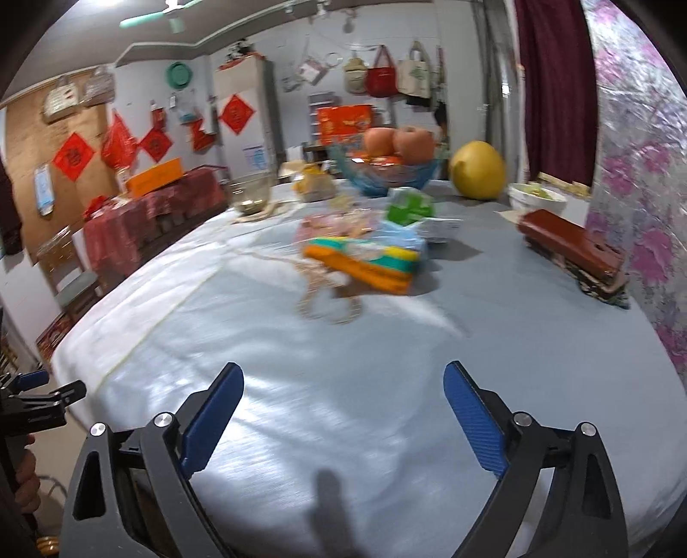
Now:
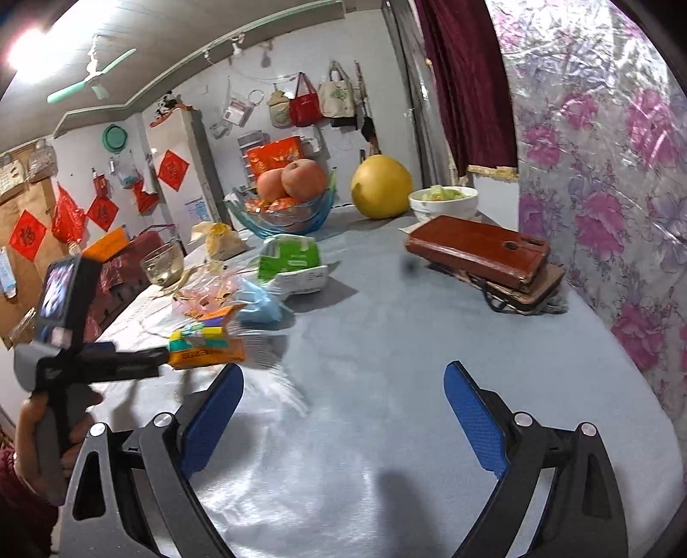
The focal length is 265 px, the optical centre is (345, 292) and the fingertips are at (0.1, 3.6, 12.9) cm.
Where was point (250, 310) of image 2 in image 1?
[405, 246]
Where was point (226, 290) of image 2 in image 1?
[364, 225]
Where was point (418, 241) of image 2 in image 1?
[529, 224]
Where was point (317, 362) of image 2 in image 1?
[464, 300]
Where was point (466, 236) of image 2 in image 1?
[566, 231]
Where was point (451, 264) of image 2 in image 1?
[553, 250]
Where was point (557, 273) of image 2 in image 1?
[624, 279]
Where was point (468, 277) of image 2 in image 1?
[564, 263]
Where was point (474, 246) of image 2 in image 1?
[573, 240]
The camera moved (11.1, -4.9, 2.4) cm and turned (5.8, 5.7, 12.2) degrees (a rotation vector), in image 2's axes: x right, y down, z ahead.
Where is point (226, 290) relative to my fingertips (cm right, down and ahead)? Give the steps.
Same point in image 1: (364, 225)
Lens distortion: too large to triangulate
Depth ~ 28.1 cm
Right of the camera ~ -13.6 cm
Down from the camera ~ -0.2 cm
From the fingertips = (right, down, depth) - fingertips = (-13.6, -0.2, 28.1) - (0.1, 3.6, 12.9) = (-13.7, -3.8, 15.2) cm
Is that point where the fingertips would close? no
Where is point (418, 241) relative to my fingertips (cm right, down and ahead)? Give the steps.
Same point in image 1: (529, 224)
Lens distortion: too large to triangulate
Depth ~ 28.2 cm
Right of the camera ~ 8.0 cm
Down from the camera ~ -5.6 cm
From the fingertips = (right, down, depth) - fingertips = (8.0, -5.6, 28.2) - (0.1, 3.6, 12.9) = (7.9, -9.2, 15.3) cm
Is that point where the fingertips would close? no
